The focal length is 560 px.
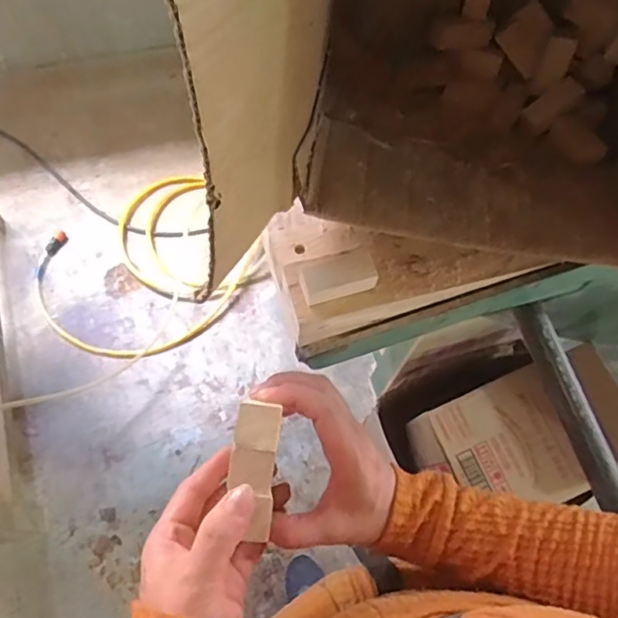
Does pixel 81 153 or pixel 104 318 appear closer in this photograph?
pixel 104 318

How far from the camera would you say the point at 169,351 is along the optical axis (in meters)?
1.387

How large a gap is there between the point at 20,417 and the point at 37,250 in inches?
17.18

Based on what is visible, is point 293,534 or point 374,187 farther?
point 374,187

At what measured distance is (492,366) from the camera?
1.113m

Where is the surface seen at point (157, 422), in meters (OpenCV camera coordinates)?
(-0.366, 0.274, 1.350)

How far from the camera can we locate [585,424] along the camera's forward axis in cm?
61.1

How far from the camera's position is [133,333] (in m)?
1.424

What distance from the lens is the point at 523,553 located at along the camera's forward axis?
1.171ft

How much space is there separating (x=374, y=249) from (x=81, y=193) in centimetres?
127.7

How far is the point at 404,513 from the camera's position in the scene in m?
0.368

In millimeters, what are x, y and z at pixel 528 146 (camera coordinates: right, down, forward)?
(213, -158, 542)

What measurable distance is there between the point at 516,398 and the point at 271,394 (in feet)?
2.500

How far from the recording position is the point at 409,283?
48.0 cm

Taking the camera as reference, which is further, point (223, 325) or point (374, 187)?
point (223, 325)

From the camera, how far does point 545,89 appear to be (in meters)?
0.568

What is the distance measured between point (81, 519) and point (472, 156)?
1.168 meters

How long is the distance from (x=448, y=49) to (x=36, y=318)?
1.214 metres

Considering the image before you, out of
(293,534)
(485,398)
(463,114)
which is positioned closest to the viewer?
(293,534)

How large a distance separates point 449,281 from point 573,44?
0.269 m

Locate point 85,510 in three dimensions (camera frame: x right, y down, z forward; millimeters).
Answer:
(-507, 456, 1266)

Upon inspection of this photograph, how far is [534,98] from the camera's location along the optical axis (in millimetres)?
577

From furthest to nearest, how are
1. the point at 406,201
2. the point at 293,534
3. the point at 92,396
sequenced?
the point at 92,396 > the point at 406,201 > the point at 293,534
